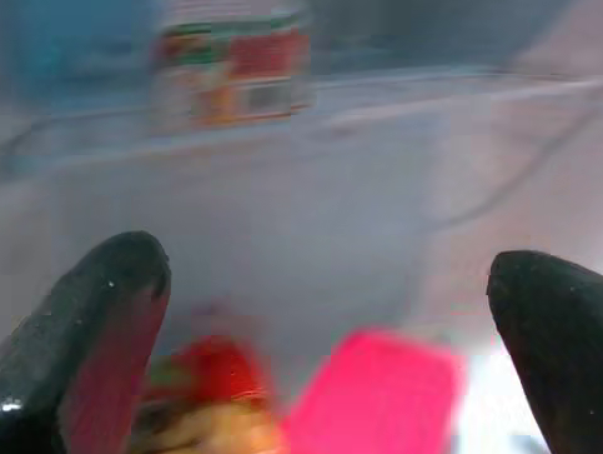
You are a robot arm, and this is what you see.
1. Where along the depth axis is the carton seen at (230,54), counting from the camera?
22.7 centimeters
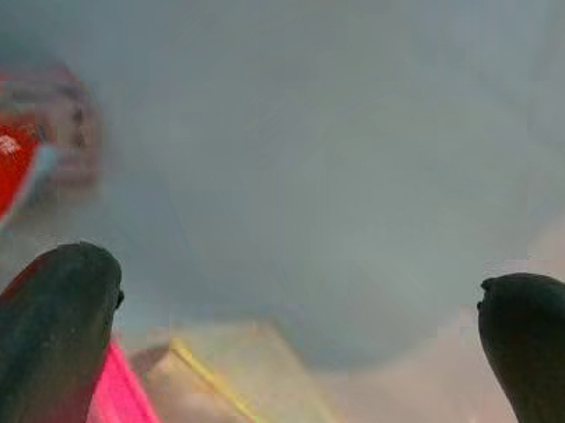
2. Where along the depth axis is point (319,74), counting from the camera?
21.1 centimeters
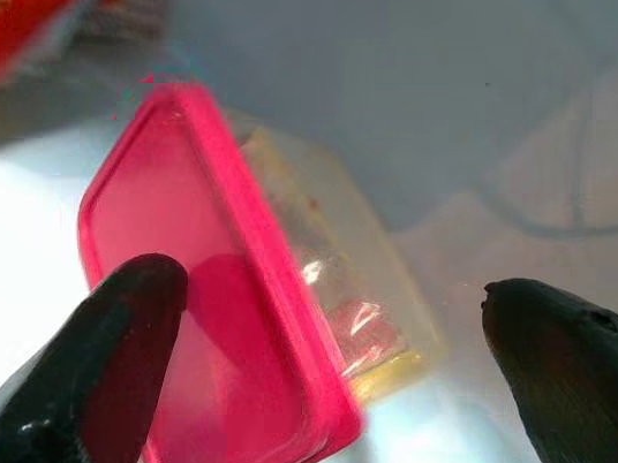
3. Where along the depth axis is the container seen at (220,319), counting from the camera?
9.6 centimeters
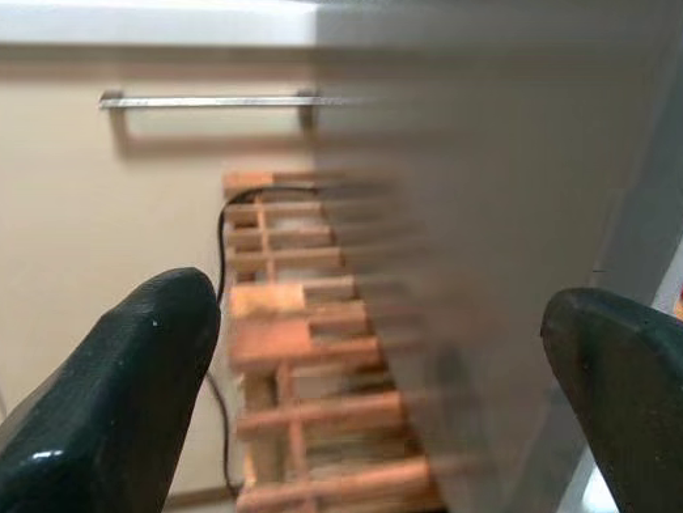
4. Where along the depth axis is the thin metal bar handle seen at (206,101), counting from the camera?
49.9 centimeters
